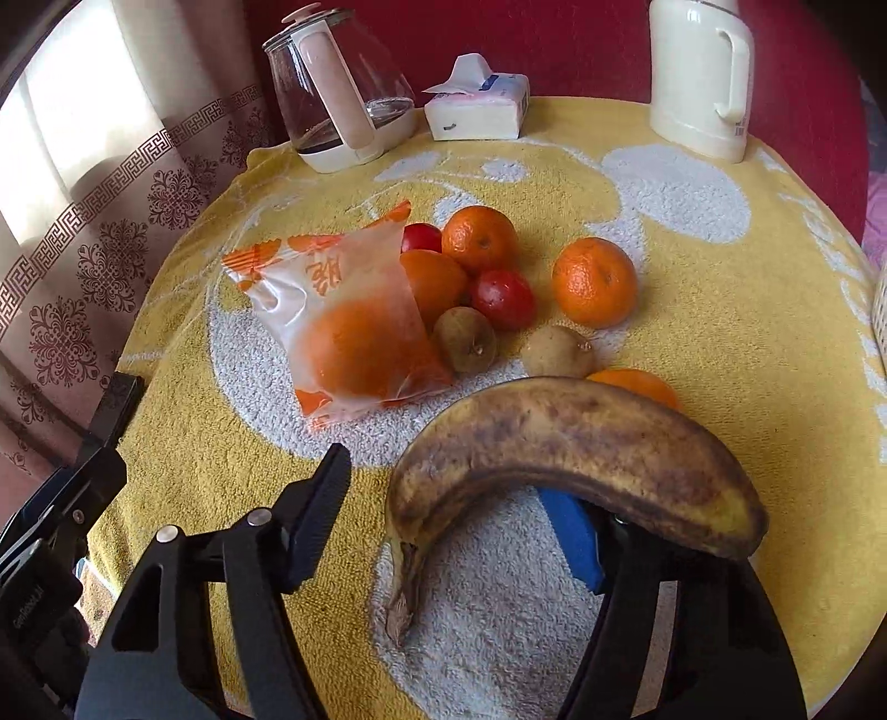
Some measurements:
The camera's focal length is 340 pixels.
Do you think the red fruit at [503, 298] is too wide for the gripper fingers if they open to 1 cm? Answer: yes
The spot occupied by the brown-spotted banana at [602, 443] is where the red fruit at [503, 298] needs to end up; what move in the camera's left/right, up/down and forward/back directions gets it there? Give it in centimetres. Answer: 0.7 right, 4.3 down, 7.3 back
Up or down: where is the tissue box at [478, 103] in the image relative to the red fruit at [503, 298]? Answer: up
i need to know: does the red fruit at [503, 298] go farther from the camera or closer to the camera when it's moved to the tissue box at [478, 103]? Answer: farther
